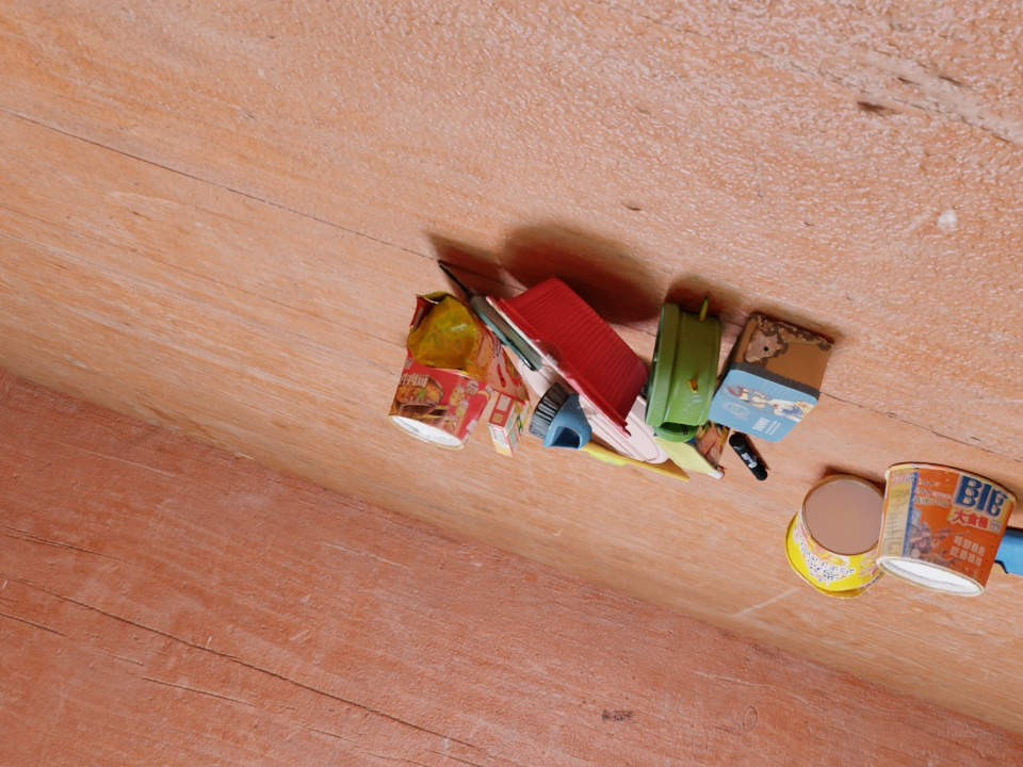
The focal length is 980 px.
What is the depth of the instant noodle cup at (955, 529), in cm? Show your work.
Edges: (882, 506), (1001, 542)
Actual size across the view ~ 14.2 cm
Size in the image = sqrt((1001 - 882)**2 + (542 - 506)**2) = 124 px
Distance = focal length * actual size / size in the image = 980 * 14.2 / 124 = 112.2 cm
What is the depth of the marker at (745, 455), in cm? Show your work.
Edges: (732, 432), (766, 479)
Actual size across the view ~ 7.5 cm
Size in the image = sqrt((766 - 732)**2 + (479 - 432)**2) = 58 px
Distance = focal length * actual size / size in the image = 980 * 7.5 / 58 = 126.7 cm
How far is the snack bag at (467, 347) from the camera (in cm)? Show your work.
Edges: (406, 344), (527, 390)
Actual size across the view ~ 13.9 cm
Size in the image = sqrt((527 - 406)**2 + (390 - 344)**2) = 129 px
Distance = focal length * actual size / size in the image = 980 * 13.9 / 129 = 105.6 cm
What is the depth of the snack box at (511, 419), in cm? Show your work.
Edges: (519, 389), (502, 455)
Actual size across the view ~ 9.5 cm
Size in the image = sqrt((519 - 502)**2 + (455 - 389)**2) = 68 px
Distance = focal length * actual size / size in the image = 980 * 9.5 / 68 = 136.9 cm
